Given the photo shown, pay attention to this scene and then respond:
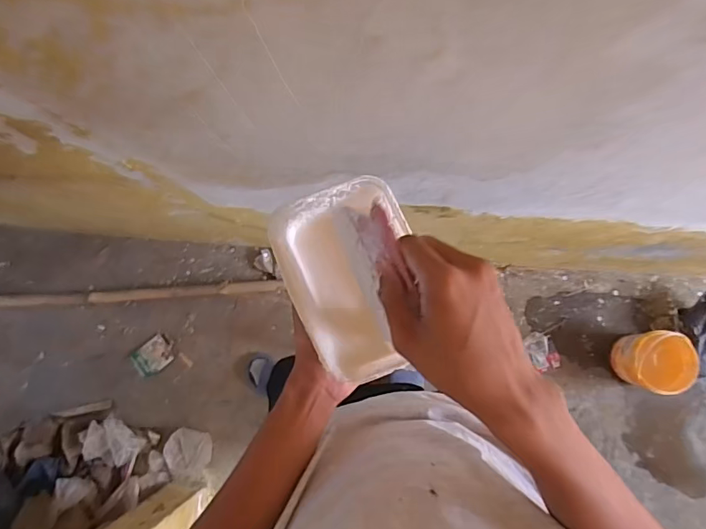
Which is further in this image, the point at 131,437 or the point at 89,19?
the point at 131,437

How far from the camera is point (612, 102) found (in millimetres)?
484

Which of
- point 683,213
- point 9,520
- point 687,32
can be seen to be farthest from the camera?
point 9,520

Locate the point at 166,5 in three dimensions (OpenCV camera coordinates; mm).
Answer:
(-144, -201, 368)

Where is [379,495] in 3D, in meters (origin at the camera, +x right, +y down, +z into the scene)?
(0.019, 0.167, 0.347)

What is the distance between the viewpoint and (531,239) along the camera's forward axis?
107.3cm

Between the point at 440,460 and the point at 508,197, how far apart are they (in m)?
0.498

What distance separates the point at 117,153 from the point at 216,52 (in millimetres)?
375

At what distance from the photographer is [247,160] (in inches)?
27.25

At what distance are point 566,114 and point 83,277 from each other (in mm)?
1489

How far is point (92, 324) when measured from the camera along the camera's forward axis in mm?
1430

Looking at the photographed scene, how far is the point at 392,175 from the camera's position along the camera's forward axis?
0.702 meters

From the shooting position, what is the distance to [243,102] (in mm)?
526

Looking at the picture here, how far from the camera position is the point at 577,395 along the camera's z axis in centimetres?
130.8

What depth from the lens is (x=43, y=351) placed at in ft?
4.719

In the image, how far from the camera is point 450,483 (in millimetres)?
355

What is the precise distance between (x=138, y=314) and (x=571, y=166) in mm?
1245

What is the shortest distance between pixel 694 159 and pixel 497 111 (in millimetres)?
296

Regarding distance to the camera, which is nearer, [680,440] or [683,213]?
[683,213]

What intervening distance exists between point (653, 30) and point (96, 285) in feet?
5.110

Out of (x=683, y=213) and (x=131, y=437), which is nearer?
(x=683, y=213)

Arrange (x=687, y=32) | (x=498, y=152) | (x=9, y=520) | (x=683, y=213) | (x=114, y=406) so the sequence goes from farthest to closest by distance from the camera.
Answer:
(x=114, y=406) → (x=9, y=520) → (x=683, y=213) → (x=498, y=152) → (x=687, y=32)

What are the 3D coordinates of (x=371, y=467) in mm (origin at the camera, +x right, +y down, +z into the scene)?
(15, 163, 386)
